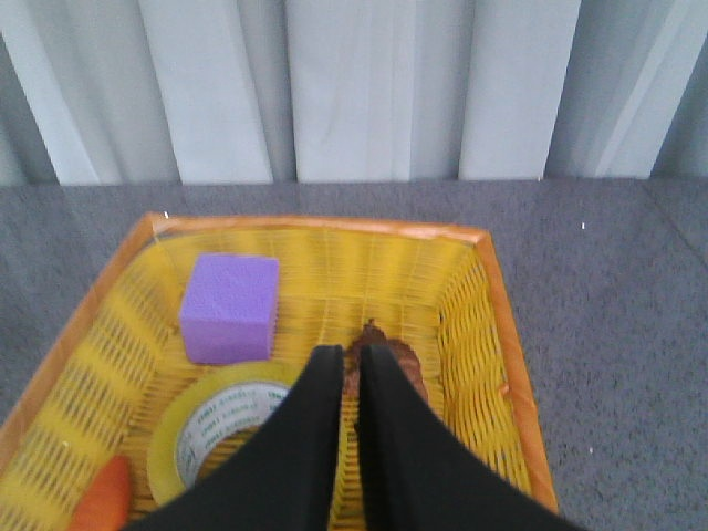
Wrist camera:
Of the spot at pixel (387, 406) and the spot at pixel (136, 514), the one farther from the camera is the spot at pixel (136, 514).
The spot at pixel (414, 443) lies at roughly 8 cm from the camera.
The camera's distance to the spot at pixel (675, 134) comes out to 62 cm.
The spot at pixel (518, 18) lies at roughly 49 cm from the camera.
From the spot at pixel (675, 134) to the spot at pixel (414, 443) it is 67 cm.
The estimated depth of the spot at pixel (115, 383) from the camera is 37 cm.
Judging by eye, the spot at pixel (387, 218) is 56 cm from the camera.
distance from the spot at pixel (518, 18) to the spot at pixel (387, 406) is roughly 49 cm
